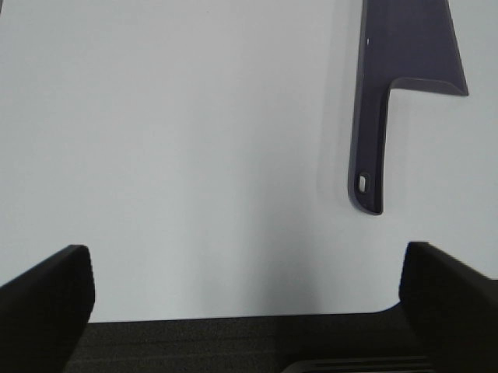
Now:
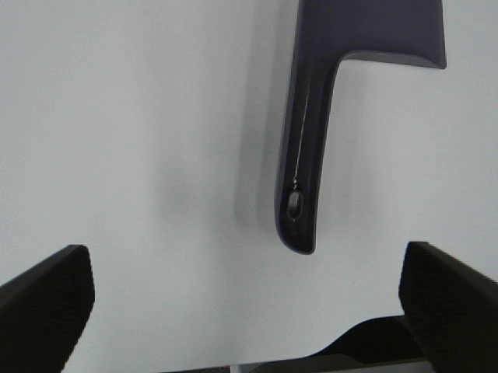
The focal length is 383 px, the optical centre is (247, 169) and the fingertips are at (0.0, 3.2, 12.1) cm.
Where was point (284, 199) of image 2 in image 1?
[356, 179]
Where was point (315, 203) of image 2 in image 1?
[380, 182]
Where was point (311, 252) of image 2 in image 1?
[379, 214]
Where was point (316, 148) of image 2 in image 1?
[378, 146]
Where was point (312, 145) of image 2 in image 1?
[375, 142]
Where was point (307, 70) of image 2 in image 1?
[367, 91]
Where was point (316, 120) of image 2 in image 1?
[376, 127]
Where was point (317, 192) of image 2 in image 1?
[381, 175]
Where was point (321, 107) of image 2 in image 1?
[379, 118]
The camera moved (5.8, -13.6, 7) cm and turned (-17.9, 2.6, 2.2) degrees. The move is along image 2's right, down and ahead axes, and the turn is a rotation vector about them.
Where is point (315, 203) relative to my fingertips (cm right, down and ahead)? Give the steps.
Same point in image 1: (380, 182)
Lens distortion: small
Without the rotation = (380, 182) rotated by (17.9, -2.6, -2.2) degrees = (364, 55)
Shift in y = 55 - 203 = -148 px
Pixels from centre = 55 - 169 = -114 px
Depth = (focal length × move down - pixels from centre × move ahead) / shift = (383 × (-13.6) - (-114) × 7) / (-148) = (-5208.8 - (-798)) / (-148) = -4410.8 / (-148) = 29.8 cm
Right of the camera = (x - centre x) × depth / focal length = (315 - 247) × 29.8 / 383 = 5.3 cm
Down from the camera = (y - centre y) × depth / focal length = (203 - 169) × 29.8 / 383 = 2.6 cm
Offset = (right, down, depth) - fingertips = (5.3, 2.6, 29.8) - (0.0, 3.2, 12.1) = (5.3, -0.6, 17.7) cm
Between the fingers? no
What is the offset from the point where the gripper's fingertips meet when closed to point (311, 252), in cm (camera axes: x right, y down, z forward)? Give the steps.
Same point in image 1: (379, 214)
Lens distortion: small
Without the rotation = (379, 214) rotated by (17.9, -2.6, -2.2) degrees = (361, 89)
Shift in y = 89 - 252 = -163 px
Pixels from centre = 89 - 169 = -80 px
Depth = (focal length × move down - pixels from centre × move ahead) / shift = (383 × (-13.6) - (-80) × 7) / (-163) = (-5208.8 - (-560)) / (-163) = -4648.8 / (-163) = 28.5 cm
Right of the camera = (x - centre x) × depth / focal length = (311 - 247) × 28.5 / 383 = 4.8 cm
Down from the camera = (y - centre y) × depth / focal length = (252 - 169) × 28.5 / 383 = 6.2 cm
Offset = (right, down, depth) - fingertips = (4.8, 6.2, 28.5) - (0.0, 3.2, 12.1) = (4.8, 3.0, 16.4) cm
Between the fingers? no
